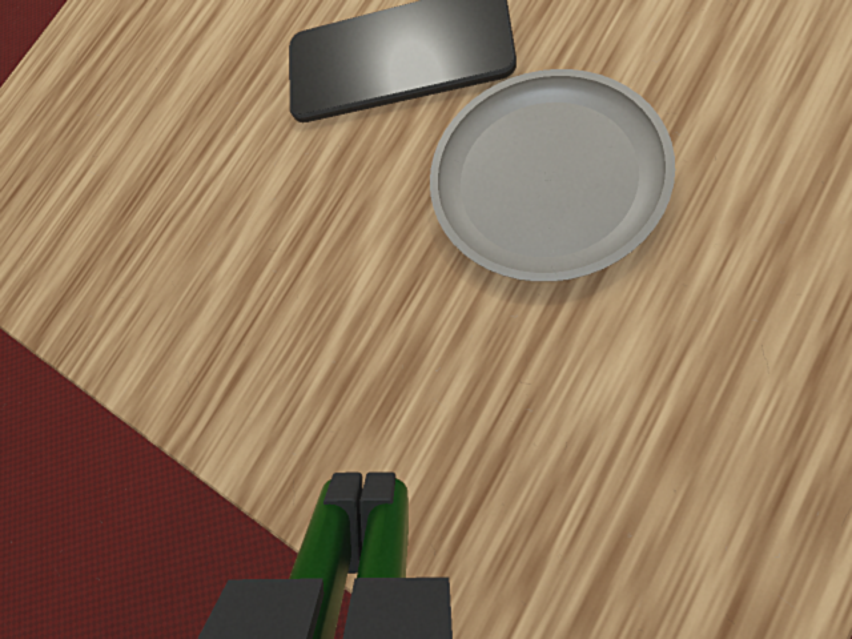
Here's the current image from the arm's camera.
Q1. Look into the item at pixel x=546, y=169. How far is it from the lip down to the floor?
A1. 0.008 m

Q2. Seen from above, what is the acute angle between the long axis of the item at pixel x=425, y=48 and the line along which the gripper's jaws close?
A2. 4°

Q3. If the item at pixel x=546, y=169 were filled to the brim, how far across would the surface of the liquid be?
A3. 0.127 m

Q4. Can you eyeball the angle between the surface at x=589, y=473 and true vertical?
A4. 90°

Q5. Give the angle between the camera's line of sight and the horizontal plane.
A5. 69°

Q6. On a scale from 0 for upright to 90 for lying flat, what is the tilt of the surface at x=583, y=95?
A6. 68°

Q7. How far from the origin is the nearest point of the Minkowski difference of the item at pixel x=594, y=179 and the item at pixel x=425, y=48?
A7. 0.010 m

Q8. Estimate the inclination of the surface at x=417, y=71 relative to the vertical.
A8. 90°

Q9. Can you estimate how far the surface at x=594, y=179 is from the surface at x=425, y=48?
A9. 0.145 m

